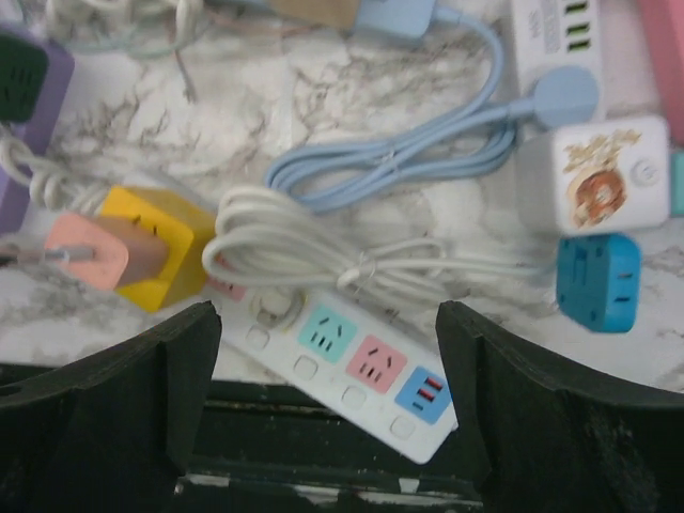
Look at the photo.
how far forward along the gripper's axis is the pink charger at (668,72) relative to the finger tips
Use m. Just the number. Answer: 0.178
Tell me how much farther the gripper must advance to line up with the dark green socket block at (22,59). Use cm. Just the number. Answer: 19.5
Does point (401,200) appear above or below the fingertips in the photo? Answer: Above
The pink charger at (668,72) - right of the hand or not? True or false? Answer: True
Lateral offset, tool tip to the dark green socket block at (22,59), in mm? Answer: left by 203
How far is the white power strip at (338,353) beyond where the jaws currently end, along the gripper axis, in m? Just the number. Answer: 0.062
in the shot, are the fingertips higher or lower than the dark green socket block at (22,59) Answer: Lower
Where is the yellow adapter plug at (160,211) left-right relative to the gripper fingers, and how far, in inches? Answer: left by 4.0
